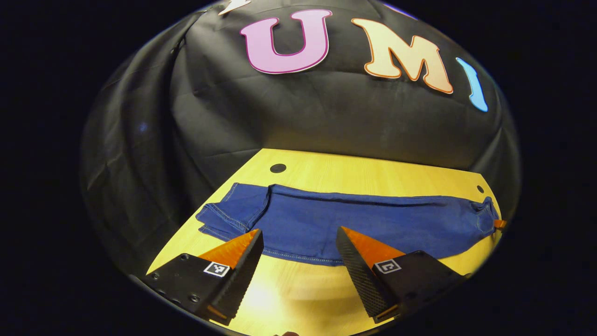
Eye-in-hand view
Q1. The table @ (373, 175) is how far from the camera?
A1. 0.431 metres

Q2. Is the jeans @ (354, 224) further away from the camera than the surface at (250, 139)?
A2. no

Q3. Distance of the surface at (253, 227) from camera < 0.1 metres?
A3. no

